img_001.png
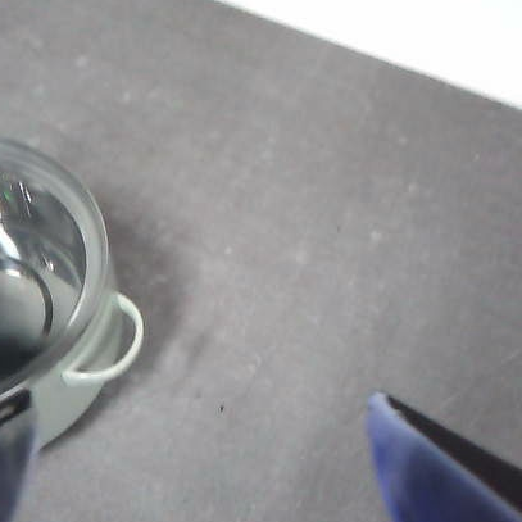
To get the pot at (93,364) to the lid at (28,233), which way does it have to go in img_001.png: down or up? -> Up.
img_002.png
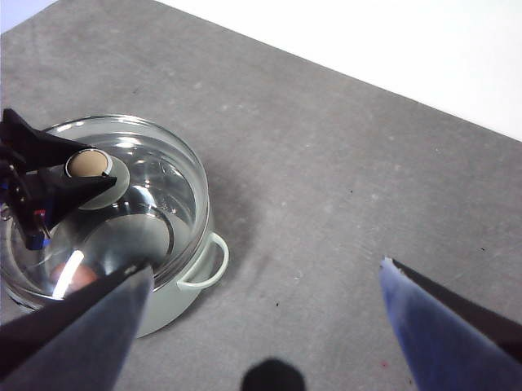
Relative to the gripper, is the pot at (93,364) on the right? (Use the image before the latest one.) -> Nope.
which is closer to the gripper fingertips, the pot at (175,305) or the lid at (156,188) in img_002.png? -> The pot.
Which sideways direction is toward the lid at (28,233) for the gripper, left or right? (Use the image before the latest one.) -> Left.
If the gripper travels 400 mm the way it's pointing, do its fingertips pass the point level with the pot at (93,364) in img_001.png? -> Yep.
